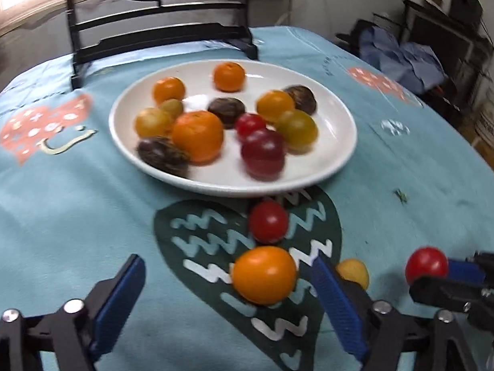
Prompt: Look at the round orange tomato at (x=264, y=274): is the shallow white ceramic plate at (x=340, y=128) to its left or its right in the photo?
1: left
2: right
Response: 2: right

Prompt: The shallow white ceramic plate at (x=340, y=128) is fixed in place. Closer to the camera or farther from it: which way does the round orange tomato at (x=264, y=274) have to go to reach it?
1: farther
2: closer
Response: 1: farther

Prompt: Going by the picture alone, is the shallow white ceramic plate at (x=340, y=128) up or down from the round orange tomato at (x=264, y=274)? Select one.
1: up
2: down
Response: 1: up

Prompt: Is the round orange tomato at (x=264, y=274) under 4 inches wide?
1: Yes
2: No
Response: 1: Yes

